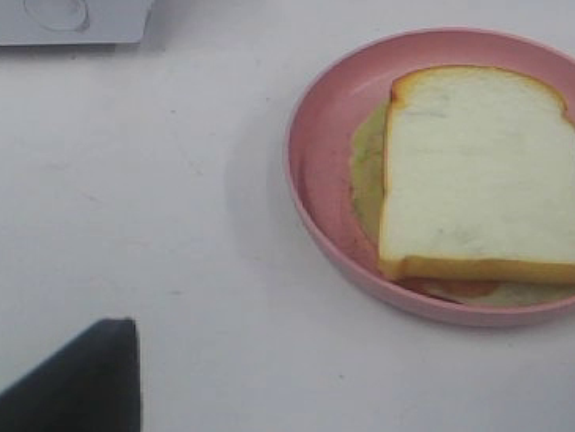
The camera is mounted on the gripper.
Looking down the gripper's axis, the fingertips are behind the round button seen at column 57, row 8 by 15.2 inches.
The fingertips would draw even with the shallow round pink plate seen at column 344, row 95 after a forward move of 14.5 inches.
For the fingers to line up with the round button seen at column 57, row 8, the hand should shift 7.1 inches left.
